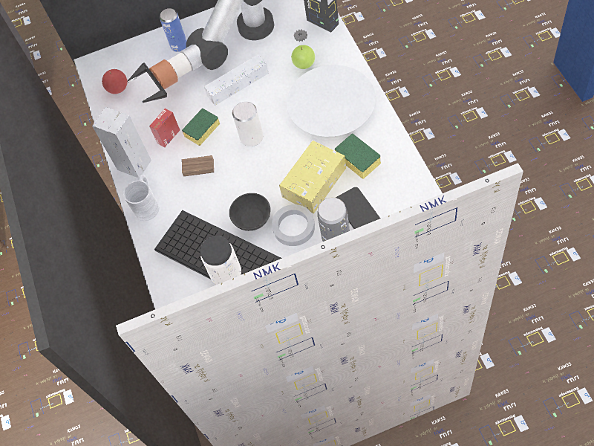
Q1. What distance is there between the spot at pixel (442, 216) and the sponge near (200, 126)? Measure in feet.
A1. about 3.0 feet

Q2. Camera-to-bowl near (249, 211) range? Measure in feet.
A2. about 6.9 feet

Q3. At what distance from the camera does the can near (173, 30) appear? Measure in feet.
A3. about 7.6 feet

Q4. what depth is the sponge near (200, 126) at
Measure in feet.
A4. about 7.3 feet

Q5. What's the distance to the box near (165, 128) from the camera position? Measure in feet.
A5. about 7.2 feet

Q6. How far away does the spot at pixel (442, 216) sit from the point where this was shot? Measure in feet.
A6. about 5.1 feet

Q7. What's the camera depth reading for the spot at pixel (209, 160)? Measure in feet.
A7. about 7.1 feet

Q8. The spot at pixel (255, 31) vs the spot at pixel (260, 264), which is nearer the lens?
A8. the spot at pixel (260, 264)

